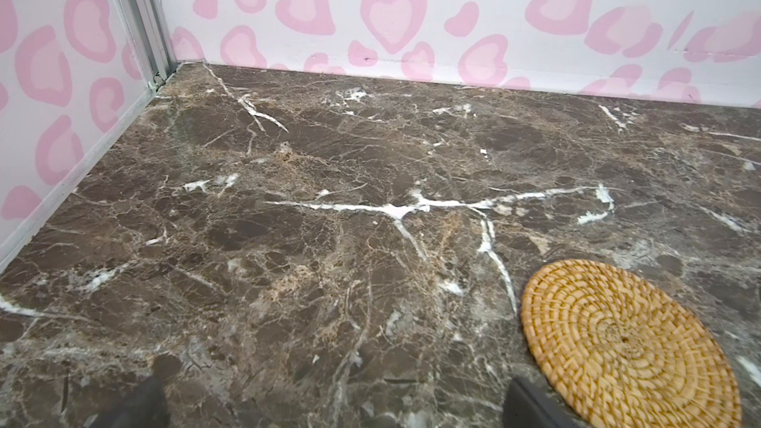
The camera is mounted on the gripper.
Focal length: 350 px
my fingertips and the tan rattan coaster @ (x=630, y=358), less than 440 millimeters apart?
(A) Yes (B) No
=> (A) Yes
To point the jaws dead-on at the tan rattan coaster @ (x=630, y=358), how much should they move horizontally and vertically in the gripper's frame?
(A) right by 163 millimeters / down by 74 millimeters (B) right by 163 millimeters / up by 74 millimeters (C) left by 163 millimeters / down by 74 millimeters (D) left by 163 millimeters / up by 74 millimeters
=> (A) right by 163 millimeters / down by 74 millimeters
